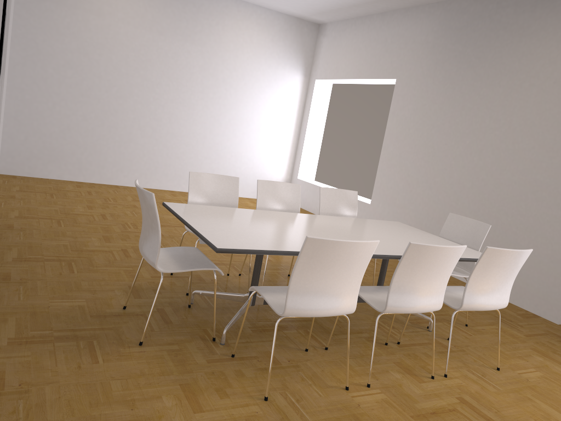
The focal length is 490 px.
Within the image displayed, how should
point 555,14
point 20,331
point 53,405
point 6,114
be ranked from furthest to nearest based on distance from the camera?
point 6,114
point 555,14
point 20,331
point 53,405

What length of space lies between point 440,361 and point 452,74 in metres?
4.15

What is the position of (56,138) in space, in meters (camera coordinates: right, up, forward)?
(-3.53, 0.97, 7.65)

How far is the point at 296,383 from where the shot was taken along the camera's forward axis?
2829mm

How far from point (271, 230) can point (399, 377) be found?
128 centimetres

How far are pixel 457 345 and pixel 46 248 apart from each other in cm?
364

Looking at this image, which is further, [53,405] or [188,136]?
[188,136]

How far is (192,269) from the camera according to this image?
303cm

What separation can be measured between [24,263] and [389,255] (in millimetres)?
2879

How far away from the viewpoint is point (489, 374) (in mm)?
3420

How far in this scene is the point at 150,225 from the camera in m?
2.97

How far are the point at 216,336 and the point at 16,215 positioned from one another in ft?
10.7

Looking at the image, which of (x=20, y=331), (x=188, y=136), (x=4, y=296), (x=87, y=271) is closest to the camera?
(x=20, y=331)

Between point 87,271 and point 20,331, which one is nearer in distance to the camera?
point 20,331

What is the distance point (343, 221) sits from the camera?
14.2 ft

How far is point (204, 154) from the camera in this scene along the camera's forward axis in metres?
8.83

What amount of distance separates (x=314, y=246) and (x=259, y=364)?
96 cm

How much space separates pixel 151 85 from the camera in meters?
8.15

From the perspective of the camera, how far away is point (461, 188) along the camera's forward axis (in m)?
6.07

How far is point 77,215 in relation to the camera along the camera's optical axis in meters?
5.78

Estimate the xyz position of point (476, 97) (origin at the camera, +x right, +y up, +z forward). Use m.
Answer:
(2.41, 1.26, 5.98)

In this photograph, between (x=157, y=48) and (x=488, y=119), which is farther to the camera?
(x=157, y=48)

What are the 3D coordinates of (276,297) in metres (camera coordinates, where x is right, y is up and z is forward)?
(-0.02, -0.56, 2.82)
